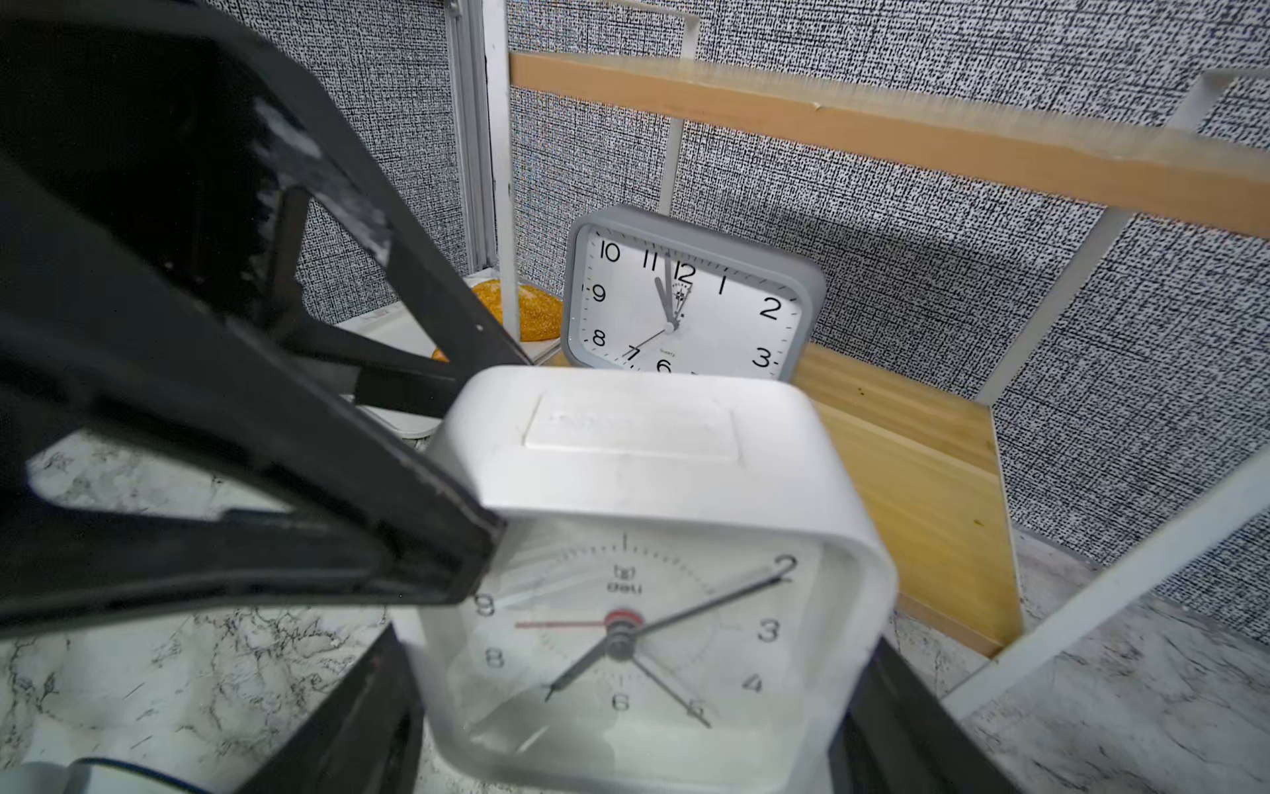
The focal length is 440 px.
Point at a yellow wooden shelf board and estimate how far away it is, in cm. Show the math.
Position in the image: (915, 439)
Opposite edges: (877, 367), (1008, 644)
Apparent size = √((1008 − 877)² + (644 − 367)²) = 306 px
Physical size ≈ 19.7 cm
Depth = focal length × physical size ÷ apparent size = 440 × 19.7 ÷ 306 = 28.3 cm
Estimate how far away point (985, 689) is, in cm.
20.6
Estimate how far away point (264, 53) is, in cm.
7.3
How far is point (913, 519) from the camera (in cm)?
24.5
